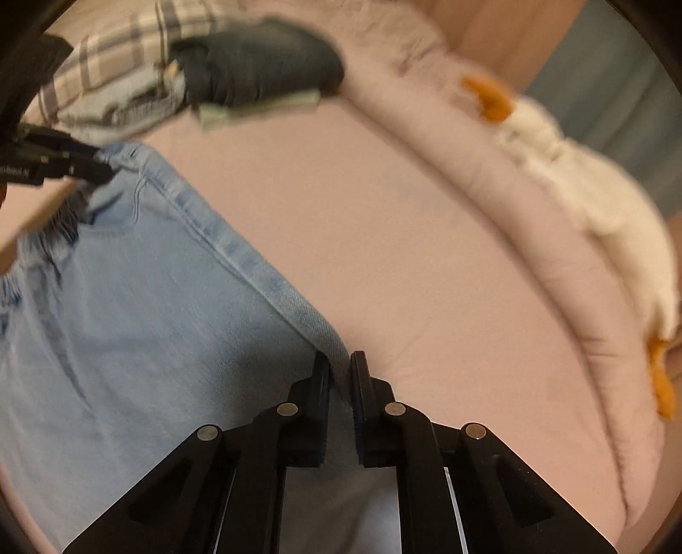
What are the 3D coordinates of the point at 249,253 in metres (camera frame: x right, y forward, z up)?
(-0.053, 0.141, 0.021)

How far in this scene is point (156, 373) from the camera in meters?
0.098

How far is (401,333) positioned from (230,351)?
0.112 m

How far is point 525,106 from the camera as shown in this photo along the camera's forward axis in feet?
1.083

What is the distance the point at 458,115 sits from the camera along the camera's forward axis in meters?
0.274

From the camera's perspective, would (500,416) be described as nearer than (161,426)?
No

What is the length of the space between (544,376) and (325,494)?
23.3 centimetres

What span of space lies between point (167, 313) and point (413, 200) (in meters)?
0.236

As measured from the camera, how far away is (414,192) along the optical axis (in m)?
0.258

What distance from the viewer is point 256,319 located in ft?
0.399

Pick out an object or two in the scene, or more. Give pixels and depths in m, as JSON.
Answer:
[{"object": "pants", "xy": [140, 307], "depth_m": 0.108}]

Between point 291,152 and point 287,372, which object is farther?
point 291,152

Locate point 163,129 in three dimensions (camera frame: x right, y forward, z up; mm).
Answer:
(-205, 205, 185)

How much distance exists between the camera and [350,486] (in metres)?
0.097

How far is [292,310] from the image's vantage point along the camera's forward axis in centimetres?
12.8

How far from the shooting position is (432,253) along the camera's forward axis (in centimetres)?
22.1

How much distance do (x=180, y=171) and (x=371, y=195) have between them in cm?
18.1

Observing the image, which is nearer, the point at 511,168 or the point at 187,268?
the point at 187,268
